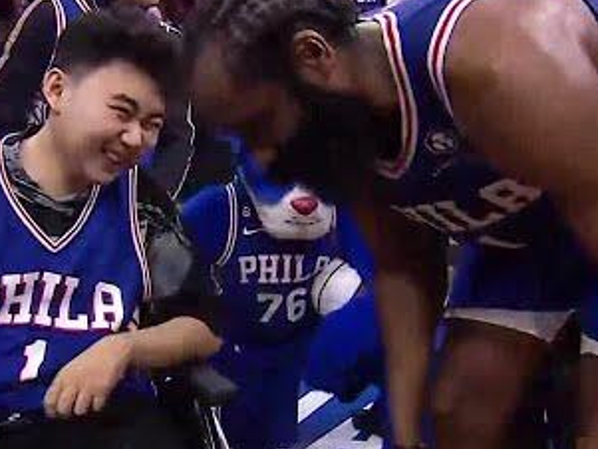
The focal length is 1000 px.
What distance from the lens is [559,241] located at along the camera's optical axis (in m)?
1.17

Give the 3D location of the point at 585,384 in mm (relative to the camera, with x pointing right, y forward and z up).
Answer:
(352, 1235, -197)

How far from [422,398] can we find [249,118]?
1.48ft

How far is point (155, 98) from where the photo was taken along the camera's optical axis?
1.26 meters

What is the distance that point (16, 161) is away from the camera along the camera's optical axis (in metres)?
1.27

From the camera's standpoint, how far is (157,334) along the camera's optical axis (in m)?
1.26

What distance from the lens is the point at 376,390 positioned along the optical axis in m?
2.24

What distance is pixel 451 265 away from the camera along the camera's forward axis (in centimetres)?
134

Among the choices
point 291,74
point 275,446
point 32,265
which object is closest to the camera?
point 291,74

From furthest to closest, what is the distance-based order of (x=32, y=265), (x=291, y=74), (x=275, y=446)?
(x=275, y=446), (x=32, y=265), (x=291, y=74)

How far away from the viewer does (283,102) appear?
106 cm

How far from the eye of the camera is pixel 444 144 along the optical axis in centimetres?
106

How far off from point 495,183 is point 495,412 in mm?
338

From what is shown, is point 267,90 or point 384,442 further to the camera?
point 384,442

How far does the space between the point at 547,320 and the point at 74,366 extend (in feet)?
1.92

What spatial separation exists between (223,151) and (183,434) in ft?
1.65

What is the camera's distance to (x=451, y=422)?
1.26 metres

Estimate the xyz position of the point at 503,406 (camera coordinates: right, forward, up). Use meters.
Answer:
(0.26, 1.26, -0.23)

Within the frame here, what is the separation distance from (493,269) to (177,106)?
45 cm

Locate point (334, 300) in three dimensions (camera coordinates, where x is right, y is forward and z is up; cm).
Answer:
(6, 175, -13)

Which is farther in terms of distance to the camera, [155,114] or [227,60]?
[155,114]

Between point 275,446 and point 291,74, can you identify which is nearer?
point 291,74

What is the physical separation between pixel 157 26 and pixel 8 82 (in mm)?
298
